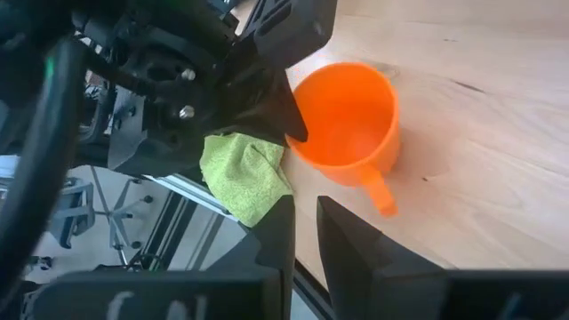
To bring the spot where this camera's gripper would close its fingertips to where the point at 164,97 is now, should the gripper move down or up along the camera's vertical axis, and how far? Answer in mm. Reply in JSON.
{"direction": "up", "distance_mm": 48}

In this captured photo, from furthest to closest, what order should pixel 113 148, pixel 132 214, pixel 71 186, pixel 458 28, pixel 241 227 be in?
pixel 132 214 → pixel 71 186 → pixel 241 227 → pixel 458 28 → pixel 113 148

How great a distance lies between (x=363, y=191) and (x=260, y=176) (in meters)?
0.128

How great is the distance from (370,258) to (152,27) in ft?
0.486

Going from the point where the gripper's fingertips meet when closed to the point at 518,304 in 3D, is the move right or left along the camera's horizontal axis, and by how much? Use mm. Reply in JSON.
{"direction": "right", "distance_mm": 19}

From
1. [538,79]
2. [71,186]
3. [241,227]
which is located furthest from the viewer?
[71,186]

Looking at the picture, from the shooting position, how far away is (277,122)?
0.206m

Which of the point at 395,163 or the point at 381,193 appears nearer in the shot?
the point at 381,193

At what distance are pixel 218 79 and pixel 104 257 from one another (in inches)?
119.97

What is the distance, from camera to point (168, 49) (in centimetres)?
15.3

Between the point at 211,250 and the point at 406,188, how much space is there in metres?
1.784

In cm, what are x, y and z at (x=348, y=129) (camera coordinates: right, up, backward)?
(6.3, 3.0, -27.9)

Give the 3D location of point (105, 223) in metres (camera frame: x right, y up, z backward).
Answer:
(-1.629, -0.580, -2.628)

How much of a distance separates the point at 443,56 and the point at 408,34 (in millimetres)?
49

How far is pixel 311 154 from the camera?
0.242 meters

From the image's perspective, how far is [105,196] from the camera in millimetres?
2951

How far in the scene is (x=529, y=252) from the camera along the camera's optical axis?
7.87 inches

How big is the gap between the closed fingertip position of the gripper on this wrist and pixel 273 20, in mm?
87

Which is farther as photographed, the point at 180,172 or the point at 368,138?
the point at 180,172

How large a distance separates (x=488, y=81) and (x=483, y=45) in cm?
3.4

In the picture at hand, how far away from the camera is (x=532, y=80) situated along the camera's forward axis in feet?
0.719

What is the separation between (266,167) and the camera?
361mm

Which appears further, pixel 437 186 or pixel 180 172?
pixel 180 172

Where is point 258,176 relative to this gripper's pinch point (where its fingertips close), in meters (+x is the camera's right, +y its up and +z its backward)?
(-0.042, -0.002, -0.253)

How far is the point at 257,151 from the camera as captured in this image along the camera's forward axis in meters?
0.376

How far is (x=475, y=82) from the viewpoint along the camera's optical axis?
246mm

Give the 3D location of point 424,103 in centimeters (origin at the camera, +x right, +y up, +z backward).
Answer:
(13.3, 5.3, -27.2)
